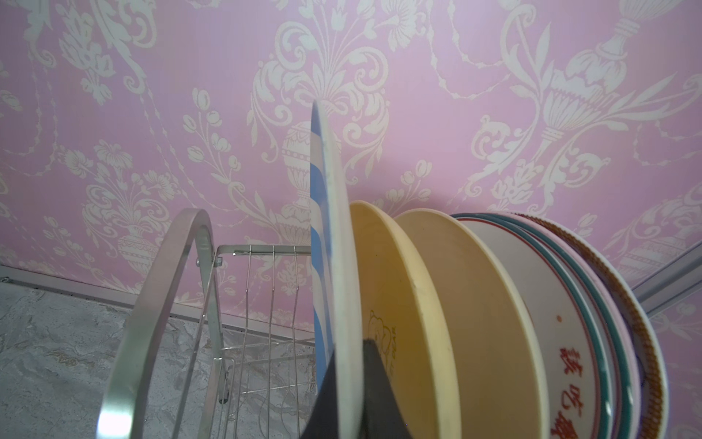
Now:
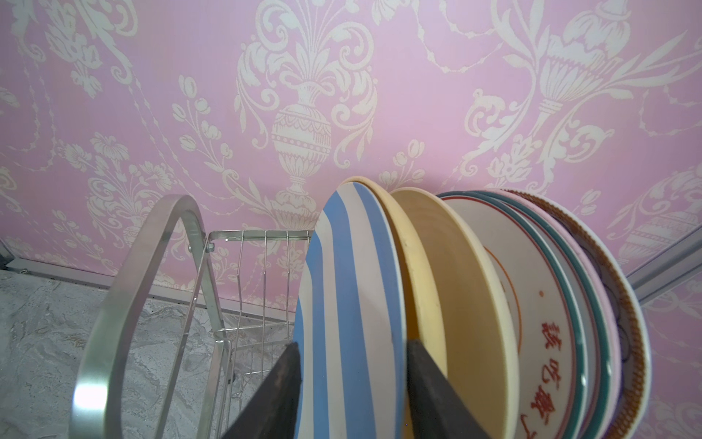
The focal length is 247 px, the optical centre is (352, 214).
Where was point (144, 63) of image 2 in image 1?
[159, 75]
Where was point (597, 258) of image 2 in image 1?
[609, 285]
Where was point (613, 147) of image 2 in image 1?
[609, 174]
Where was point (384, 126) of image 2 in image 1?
[394, 145]
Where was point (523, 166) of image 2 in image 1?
[525, 189]
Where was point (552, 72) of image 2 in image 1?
[554, 103]
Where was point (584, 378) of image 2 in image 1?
[608, 406]
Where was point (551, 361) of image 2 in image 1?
[571, 387]
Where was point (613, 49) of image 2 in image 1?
[610, 85]
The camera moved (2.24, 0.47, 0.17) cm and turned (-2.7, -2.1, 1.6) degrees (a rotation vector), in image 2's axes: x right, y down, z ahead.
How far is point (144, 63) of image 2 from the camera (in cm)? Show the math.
In image 1: (159, 75)
Lens distortion: small, but non-square pixels can throw off triangulation
Estimated depth ≈ 29.3 cm
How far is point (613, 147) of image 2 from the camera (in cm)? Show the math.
In image 1: (609, 174)
Lens distortion: small
With the camera's turn undone = (609, 174) rotated by (2.7, 2.1, -1.6) degrees = (630, 152)
Parallax in x = 630 - 613 = 17 px
Pixels from centre = 630 - 352 = 278 px
Depth = (focal length · move right - pixels from centre · move ahead) / parallax = (247 · 2.24 - 278 · 0.17) / 17 = (553.28 - 47.26) / 17 = 506.02 / 17 = 29.8 cm
